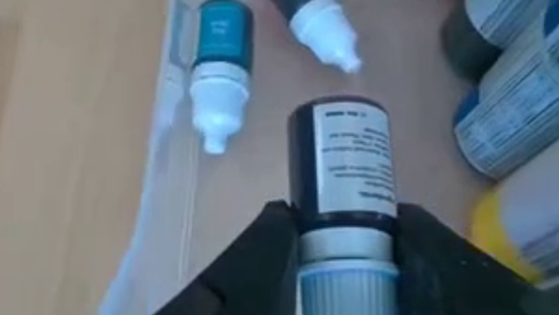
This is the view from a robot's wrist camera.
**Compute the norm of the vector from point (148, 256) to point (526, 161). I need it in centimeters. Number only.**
11.4

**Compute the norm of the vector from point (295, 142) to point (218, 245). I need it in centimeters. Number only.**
8.4

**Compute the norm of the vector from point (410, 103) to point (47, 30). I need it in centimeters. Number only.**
12.4

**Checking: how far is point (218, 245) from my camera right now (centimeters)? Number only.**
17.9

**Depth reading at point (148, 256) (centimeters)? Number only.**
17.5

